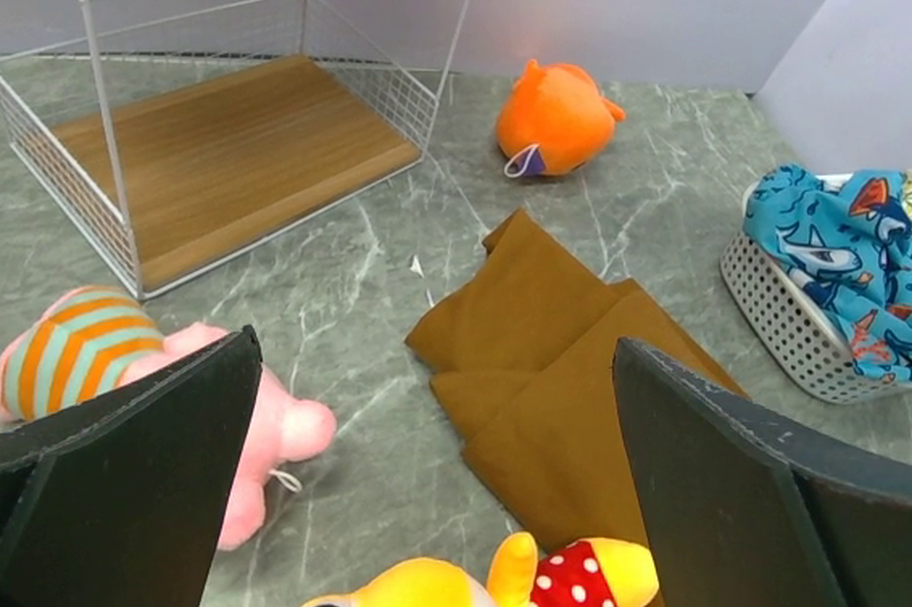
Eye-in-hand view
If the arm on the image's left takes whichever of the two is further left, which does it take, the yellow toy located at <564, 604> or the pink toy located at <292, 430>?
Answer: the pink toy
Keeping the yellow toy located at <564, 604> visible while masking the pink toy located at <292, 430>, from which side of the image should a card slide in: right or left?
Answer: left
